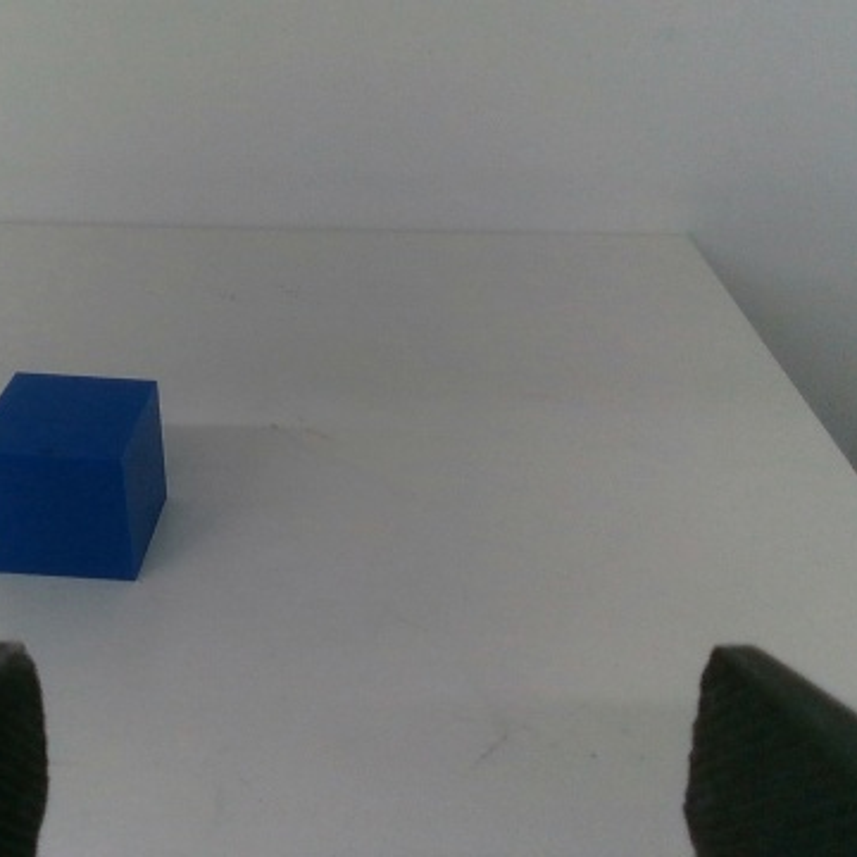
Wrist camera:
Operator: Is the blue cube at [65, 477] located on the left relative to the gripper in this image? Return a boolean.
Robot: true
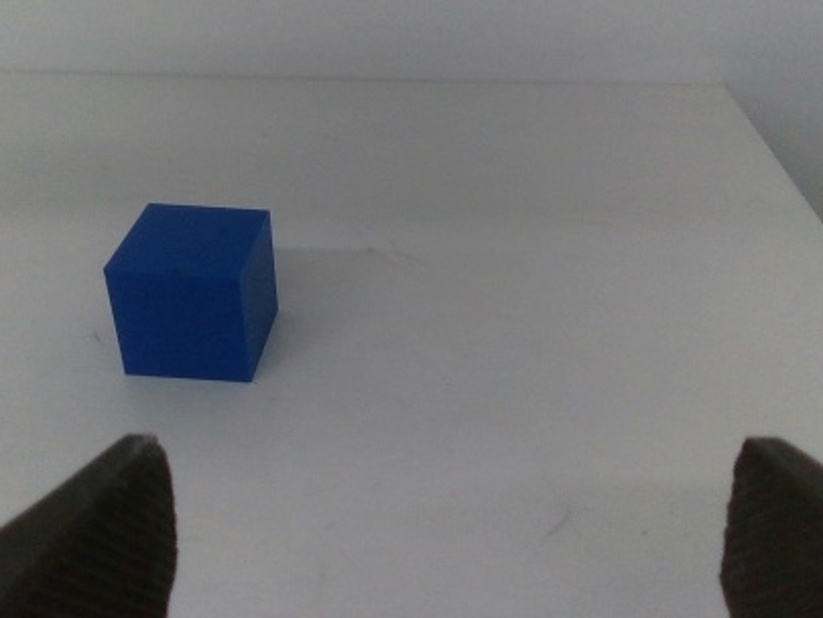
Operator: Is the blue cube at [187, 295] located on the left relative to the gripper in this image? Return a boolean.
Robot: true
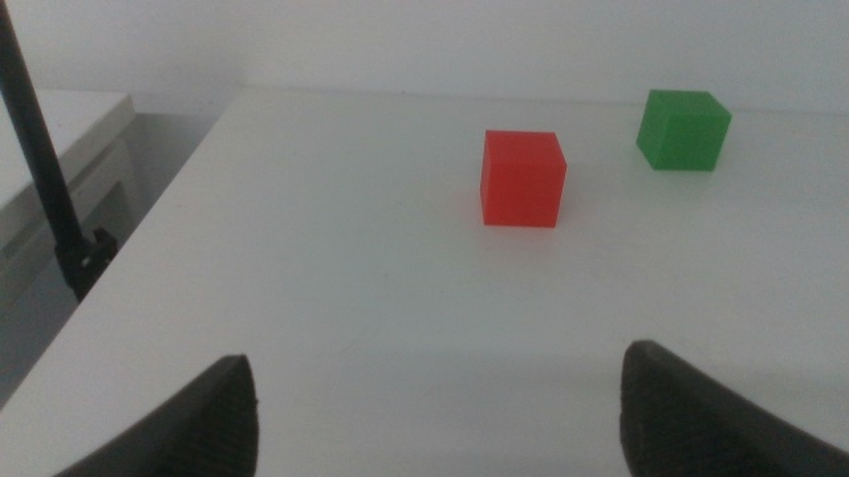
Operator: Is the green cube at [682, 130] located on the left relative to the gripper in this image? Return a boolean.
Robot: false
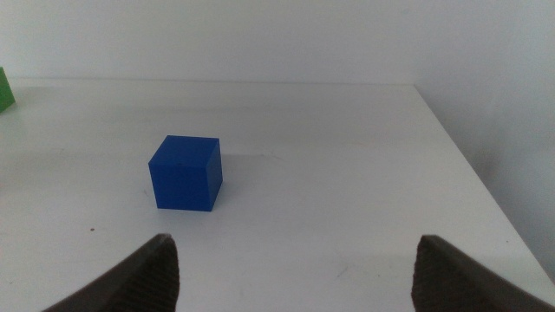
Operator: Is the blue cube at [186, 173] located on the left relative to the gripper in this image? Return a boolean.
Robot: true
